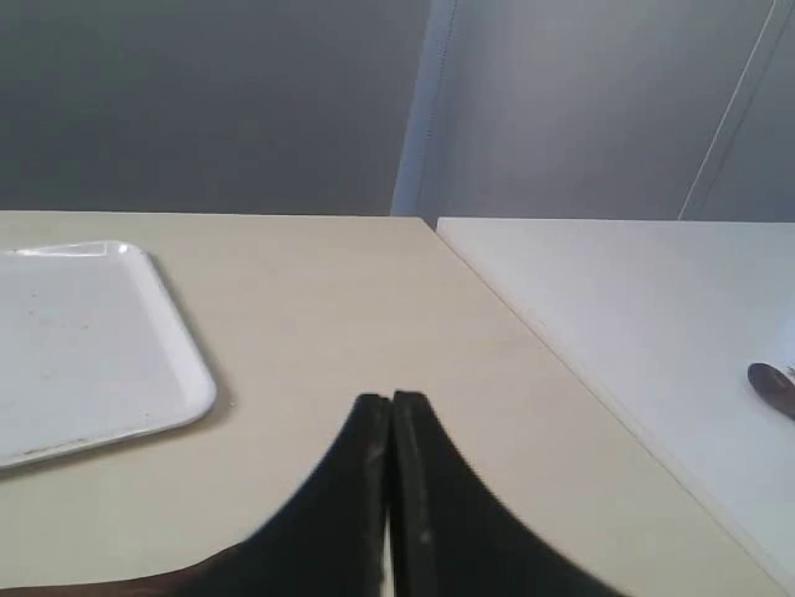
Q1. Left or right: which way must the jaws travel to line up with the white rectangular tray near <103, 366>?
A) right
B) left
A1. B) left

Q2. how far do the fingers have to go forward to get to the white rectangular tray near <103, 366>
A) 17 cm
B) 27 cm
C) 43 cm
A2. B) 27 cm

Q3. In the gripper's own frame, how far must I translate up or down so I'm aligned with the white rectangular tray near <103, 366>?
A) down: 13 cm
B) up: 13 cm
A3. A) down: 13 cm

